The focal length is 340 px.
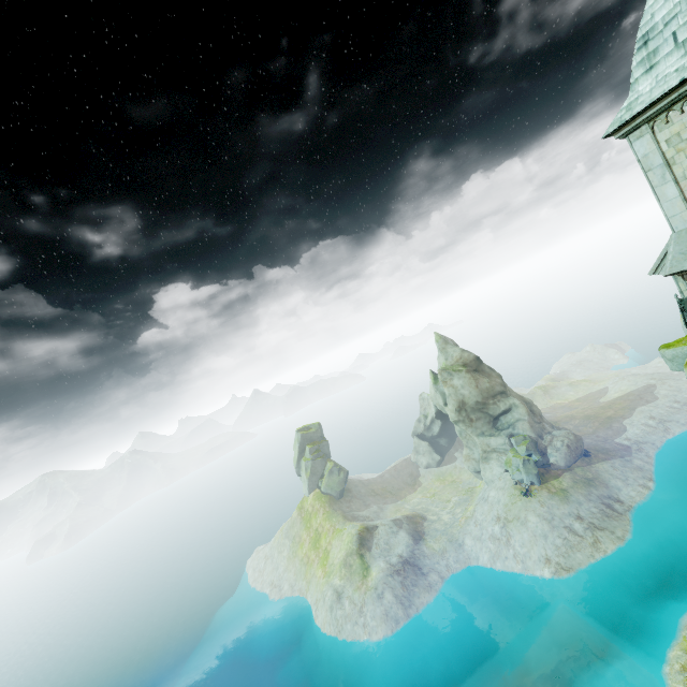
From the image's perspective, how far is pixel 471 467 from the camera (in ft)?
224

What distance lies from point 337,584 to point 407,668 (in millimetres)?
15565

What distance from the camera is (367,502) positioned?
77.0m

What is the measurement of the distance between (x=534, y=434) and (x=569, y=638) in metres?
28.7

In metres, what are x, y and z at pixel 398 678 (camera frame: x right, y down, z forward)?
(7.09, 43.03, 44.06)

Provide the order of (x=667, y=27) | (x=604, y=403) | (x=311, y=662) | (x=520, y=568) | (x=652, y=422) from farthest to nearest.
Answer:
(x=604, y=403)
(x=652, y=422)
(x=311, y=662)
(x=520, y=568)
(x=667, y=27)

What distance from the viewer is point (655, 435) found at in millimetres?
62438

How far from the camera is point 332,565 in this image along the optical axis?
62.0 metres

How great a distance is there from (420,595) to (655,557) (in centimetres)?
3113

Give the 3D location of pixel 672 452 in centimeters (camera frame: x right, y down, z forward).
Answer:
(5603, 1856, 5850)

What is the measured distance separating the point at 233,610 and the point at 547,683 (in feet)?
201

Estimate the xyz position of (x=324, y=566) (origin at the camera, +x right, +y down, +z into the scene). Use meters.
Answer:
(-3.50, 41.50, 64.00)

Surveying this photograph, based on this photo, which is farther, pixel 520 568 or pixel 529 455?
pixel 529 455

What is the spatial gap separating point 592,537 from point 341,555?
3856cm

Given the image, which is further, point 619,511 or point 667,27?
point 619,511

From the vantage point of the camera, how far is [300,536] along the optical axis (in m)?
74.6

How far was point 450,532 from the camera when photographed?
59.2 meters

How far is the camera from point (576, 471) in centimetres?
5588

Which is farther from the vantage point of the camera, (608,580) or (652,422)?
(652,422)

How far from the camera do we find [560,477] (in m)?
55.2

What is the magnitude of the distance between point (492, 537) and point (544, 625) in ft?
39.2

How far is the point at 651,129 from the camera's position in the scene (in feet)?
43.6

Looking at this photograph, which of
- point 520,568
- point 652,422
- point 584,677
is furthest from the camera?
point 652,422
